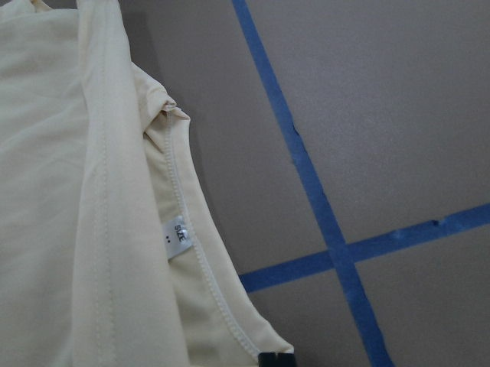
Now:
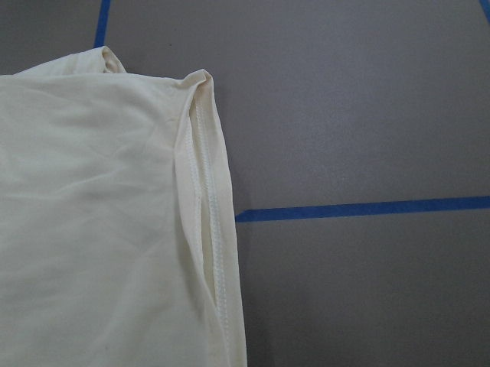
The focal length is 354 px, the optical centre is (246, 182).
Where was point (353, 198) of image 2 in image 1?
out of view
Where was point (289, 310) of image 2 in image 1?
out of view
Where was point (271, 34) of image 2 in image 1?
out of view
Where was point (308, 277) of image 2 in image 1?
out of view
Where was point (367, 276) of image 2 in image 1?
out of view
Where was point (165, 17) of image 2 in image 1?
out of view
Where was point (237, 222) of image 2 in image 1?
out of view
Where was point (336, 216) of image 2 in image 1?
out of view
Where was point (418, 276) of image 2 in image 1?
out of view
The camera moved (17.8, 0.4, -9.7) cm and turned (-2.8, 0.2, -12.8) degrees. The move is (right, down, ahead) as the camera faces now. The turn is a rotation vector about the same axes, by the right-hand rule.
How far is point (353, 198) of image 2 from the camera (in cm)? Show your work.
Same point in image 1: out of view, so can't triangulate
Depth ≈ 28.1 cm
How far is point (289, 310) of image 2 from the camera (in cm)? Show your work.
Same point in image 1: out of view, so can't triangulate
Depth ≈ 24.8 cm
